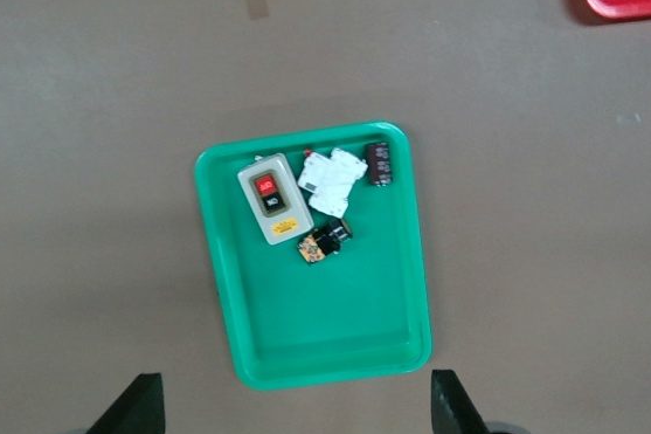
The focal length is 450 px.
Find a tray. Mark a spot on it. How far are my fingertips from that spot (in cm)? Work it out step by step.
Where the fingertips would meet: pixel (300, 380), depth ≈ 16.4 cm
Tray: pixel (344, 317), depth ≈ 61.4 cm
Ahead = object depth − fingertip depth = 61.4 − 16.4 = 45.0 cm
Right of the fingertips ≈ 3.1 cm
Down from the fingertips ≈ 8.5 cm
Total distance = √(ahead² + right² + down²) = √(45.0² + 3.1² + 8.5²) = 45.9 cm
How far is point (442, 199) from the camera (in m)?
0.581
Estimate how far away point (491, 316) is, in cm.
61.4
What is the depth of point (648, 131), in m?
0.560
